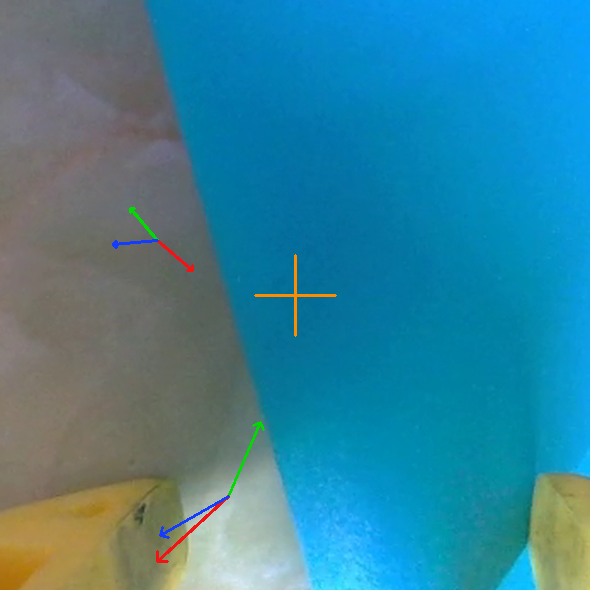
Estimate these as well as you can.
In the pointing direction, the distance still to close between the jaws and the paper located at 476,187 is 0.016 metres.
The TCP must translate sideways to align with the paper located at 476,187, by 0.017 metres right.
